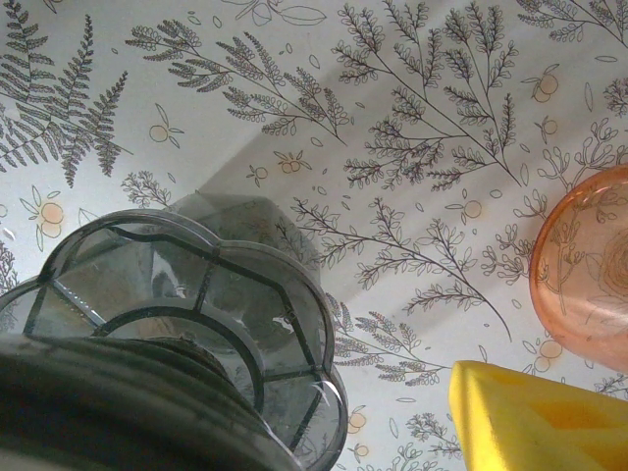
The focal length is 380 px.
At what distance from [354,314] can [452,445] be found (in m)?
0.10

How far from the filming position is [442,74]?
7.19 inches

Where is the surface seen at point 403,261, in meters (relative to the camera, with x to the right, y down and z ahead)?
(0.045, 0.014, 0.200)

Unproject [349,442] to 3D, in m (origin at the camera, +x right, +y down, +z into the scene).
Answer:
(0.019, 0.119, 0.219)

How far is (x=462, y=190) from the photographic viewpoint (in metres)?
0.19

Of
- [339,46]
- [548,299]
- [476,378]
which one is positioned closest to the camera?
[476,378]

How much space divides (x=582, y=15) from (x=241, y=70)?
164 mm

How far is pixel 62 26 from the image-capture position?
0.565 ft

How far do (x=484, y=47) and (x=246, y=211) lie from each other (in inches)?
5.47

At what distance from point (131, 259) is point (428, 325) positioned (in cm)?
16.1

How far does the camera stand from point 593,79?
186 mm

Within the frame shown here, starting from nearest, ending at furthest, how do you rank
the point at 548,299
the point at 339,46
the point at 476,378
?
the point at 476,378 → the point at 339,46 → the point at 548,299

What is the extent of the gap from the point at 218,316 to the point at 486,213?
15.4 cm

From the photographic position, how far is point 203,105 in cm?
18.1

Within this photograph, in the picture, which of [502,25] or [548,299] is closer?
[502,25]

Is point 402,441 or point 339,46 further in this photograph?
point 402,441

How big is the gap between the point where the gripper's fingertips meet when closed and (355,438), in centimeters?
15.1

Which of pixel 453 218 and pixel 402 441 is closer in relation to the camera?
pixel 453 218

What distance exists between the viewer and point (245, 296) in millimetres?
93

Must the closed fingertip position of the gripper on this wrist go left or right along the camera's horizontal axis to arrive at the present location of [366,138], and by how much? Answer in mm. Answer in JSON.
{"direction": "right", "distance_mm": 23}

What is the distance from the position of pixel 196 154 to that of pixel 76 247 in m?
0.10

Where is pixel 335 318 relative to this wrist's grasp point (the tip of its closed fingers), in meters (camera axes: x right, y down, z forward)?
(0.008, 0.009, 0.110)

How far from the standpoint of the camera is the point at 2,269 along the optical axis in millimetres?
192

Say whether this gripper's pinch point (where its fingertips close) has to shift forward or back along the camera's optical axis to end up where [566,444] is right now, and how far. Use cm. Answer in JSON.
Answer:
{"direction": "back", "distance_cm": 3.6}

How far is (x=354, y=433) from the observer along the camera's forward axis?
218mm

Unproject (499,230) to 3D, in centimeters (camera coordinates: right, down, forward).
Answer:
(9.5, -0.3, 19.8)

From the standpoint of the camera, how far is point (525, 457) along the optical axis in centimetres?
6.3
